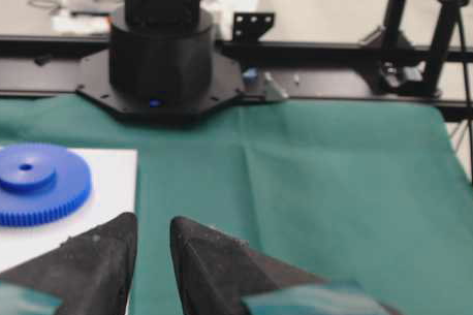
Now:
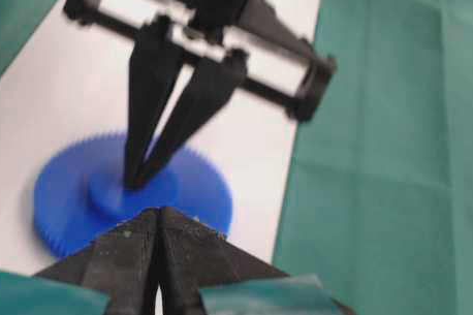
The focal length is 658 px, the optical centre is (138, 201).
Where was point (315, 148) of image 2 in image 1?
[149, 307]
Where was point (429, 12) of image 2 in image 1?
[234, 151]
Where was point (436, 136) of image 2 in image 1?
hidden
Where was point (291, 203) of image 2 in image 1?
out of view
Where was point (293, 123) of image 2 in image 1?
hidden
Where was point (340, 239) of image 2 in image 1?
out of view
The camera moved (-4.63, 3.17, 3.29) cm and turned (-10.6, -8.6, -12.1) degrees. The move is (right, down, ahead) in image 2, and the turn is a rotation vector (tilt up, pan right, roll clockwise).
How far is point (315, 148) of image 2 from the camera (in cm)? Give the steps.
Match in image 1: (149, 307)
Lens distortion: small
With the camera's turn undone = (149, 307) rotated by (10.6, 8.6, 12.1) degrees = (238, 196)
Parallax in x = 238 - 315 = -77 px
Pixels from centre = 238 - 138 = 100 px
Depth = (focal length * move right - pixels from centre * move ahead) / parallax = (658 * (-4.63) - 100 * 3.29) / (-77) = (-3046.54 - 329) / (-77) = -3375.54 / (-77) = 43.8 cm
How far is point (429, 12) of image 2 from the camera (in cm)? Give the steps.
Match in image 1: (234, 151)
Lens distortion: small
With the camera's turn undone = (234, 151) rotated by (10.6, 8.6, 12.1) degrees = (364, 56)
Parallax in x = 364 - 429 = -65 px
Pixels from centre = 364 - 138 = 226 px
Depth = (focal length * move right - pixels from centre * move ahead) / parallax = (658 * (-4.63) - 226 * 3.29) / (-65) = (-3046.54 - 743.54) / (-65) = -3790.08 / (-65) = 58.3 cm
